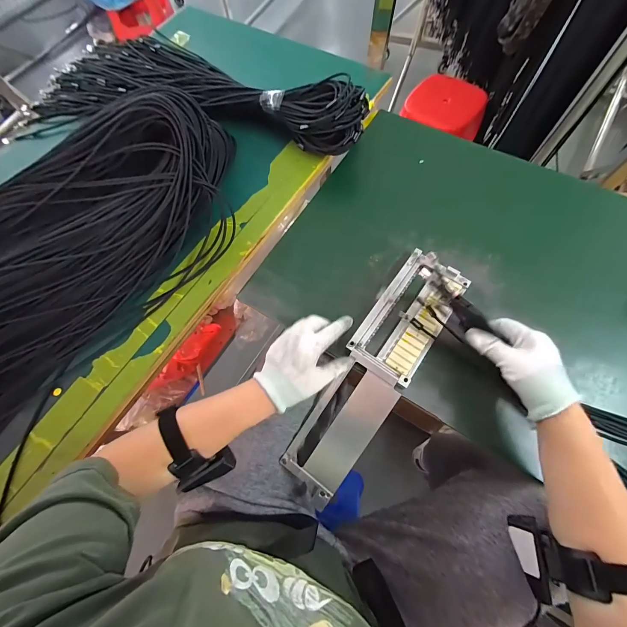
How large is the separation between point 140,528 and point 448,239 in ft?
2.396

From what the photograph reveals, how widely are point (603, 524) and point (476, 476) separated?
0.579ft

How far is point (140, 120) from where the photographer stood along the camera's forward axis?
17.72 inches

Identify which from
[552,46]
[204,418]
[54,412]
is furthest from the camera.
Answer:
[552,46]

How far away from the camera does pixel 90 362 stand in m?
0.431

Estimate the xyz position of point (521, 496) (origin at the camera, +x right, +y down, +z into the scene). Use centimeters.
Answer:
(25.7, 22.6, 36.1)

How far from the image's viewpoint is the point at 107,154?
469 millimetres

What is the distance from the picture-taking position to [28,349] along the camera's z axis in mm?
419

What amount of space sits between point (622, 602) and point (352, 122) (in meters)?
0.650

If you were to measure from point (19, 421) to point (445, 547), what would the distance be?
1.953 ft

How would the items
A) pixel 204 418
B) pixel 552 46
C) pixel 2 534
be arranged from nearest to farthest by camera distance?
1. pixel 2 534
2. pixel 204 418
3. pixel 552 46

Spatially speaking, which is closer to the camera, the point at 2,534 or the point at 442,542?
the point at 2,534

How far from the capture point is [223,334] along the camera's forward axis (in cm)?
80.7

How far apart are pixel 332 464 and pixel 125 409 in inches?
11.98

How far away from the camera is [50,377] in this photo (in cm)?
41.9

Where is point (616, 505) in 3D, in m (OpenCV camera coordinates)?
(0.285, 0.181, 0.275)

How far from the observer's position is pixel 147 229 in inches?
17.79

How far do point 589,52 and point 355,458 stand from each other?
939mm

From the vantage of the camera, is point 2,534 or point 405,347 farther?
point 405,347

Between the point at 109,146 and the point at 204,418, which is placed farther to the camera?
the point at 109,146

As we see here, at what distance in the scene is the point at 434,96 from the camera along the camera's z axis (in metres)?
1.059

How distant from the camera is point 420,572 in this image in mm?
381

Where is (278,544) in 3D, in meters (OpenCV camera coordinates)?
(-0.043, 0.283, 0.359)
